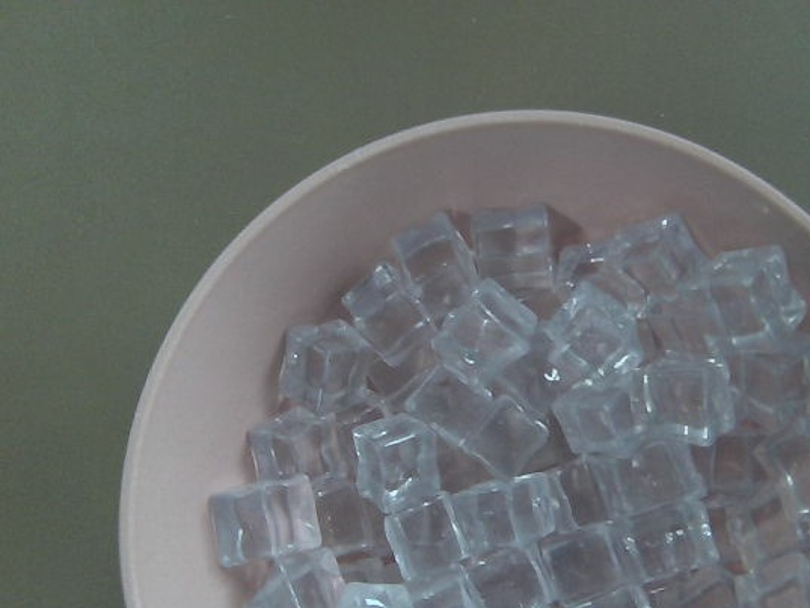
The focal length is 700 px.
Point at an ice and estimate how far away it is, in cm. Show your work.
Position in the image: (266, 519)
Edge pixels: (215, 531), (313, 508)
Apparent size = √((313 - 215)² + (531 - 508)²) = 101 px
Real size ≈ 2.8 cm
Distance = focal length · real size / apparent size = 700 · 2.8 / 101 = 19.4 cm
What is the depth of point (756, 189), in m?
0.18
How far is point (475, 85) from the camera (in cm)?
28.9
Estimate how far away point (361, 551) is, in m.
0.22
